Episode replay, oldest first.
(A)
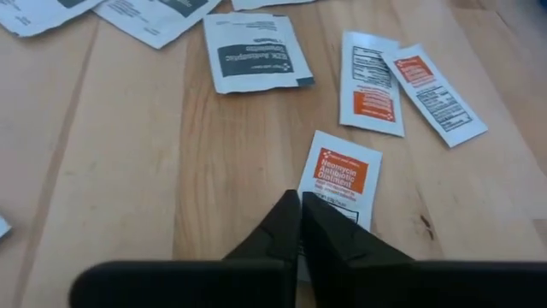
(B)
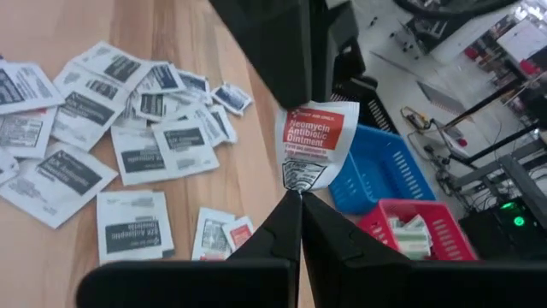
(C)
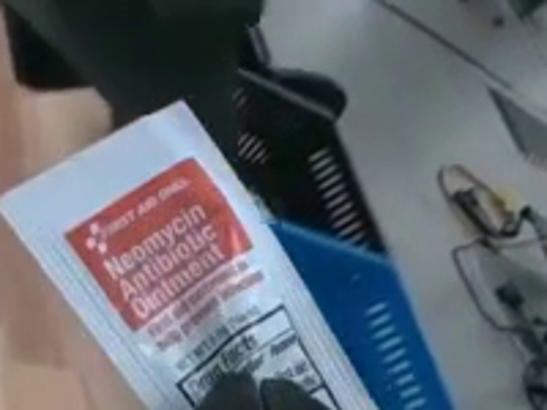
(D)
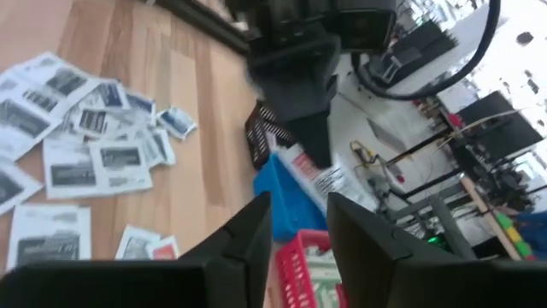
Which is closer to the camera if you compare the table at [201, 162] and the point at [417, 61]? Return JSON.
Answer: {"result": "table at [201, 162]"}
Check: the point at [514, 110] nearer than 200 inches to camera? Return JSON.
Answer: {"result": true}
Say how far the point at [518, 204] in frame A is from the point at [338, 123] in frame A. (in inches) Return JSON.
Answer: {"result_in": 2.7}
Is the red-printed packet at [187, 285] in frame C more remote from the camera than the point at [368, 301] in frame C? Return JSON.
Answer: {"result": false}
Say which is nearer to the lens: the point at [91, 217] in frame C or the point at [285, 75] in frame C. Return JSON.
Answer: {"result": "point at [91, 217] in frame C"}
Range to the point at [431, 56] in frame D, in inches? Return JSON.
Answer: {"result_in": 173.3}
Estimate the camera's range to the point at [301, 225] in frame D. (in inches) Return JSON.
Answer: {"result_in": 17.0}
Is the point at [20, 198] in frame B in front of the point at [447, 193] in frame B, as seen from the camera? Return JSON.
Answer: {"result": true}
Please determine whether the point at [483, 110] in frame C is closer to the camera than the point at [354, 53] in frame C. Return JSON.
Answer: {"result": false}
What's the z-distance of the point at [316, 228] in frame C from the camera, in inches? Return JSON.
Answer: {"result_in": 20.9}
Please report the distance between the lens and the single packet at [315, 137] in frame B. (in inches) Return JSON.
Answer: {"result_in": 4.4}
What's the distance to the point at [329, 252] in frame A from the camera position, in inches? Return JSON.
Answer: {"result_in": 2.7}
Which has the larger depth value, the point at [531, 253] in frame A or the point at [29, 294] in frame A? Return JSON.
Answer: {"result": "point at [531, 253] in frame A"}
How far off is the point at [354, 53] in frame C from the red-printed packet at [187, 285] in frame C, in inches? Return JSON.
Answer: {"result_in": 139.6}
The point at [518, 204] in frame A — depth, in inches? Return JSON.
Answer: {"result_in": 3.7}
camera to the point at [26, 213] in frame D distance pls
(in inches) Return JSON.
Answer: {"result_in": 8.2}
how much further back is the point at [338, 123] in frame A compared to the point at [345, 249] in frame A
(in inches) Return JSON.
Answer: {"result_in": 1.3}
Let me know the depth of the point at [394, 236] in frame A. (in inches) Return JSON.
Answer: {"result_in": 3.3}
